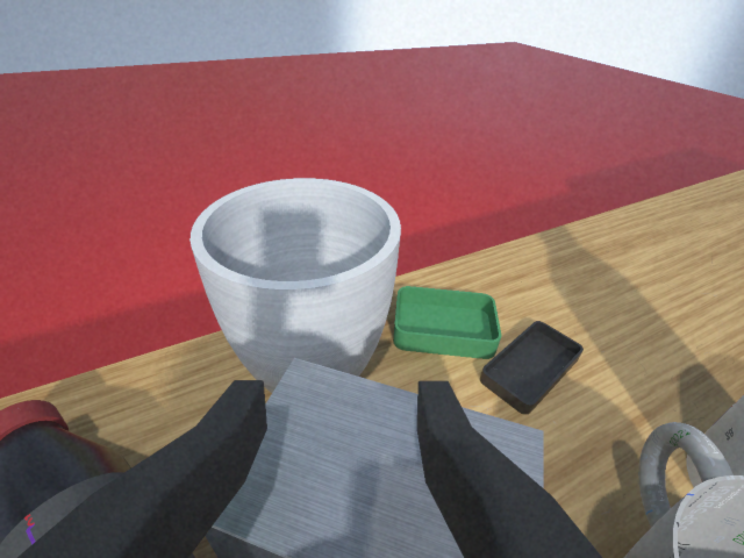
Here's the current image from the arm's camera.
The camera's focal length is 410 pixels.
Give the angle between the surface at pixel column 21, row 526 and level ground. 17°
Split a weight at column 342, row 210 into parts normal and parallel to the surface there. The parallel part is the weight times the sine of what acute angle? 89°
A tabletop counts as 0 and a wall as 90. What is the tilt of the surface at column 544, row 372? 0°
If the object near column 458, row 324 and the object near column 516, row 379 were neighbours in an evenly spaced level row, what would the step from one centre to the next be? 6 centimetres
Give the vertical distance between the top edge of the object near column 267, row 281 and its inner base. 9 centimetres
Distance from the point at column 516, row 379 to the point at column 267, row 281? 17 centimetres
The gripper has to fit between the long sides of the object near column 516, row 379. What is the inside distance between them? 3 centimetres
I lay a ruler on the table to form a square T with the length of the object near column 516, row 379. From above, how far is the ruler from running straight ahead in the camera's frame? 42°
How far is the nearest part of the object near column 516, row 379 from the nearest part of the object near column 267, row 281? 7 centimetres
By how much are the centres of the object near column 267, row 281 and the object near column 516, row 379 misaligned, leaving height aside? 14 centimetres
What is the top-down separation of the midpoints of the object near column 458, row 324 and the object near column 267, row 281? 9 centimetres
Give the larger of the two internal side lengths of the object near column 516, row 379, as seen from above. 6 centimetres
